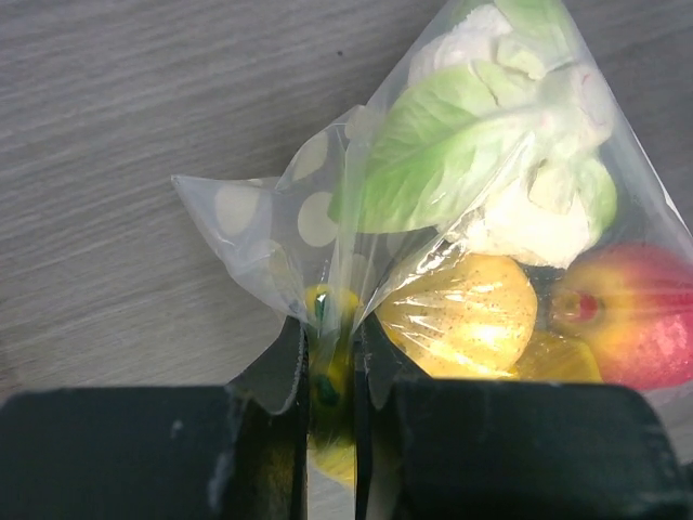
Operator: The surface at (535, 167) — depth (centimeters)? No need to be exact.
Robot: 17 centimeters
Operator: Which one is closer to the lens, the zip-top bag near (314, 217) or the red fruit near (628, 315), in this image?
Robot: the zip-top bag
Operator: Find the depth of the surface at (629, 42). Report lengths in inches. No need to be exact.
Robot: 10 inches
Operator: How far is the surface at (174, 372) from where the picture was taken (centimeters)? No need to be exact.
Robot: 24 centimeters
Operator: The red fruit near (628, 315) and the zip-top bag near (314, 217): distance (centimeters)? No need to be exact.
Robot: 16 centimeters
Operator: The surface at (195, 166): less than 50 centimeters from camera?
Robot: yep
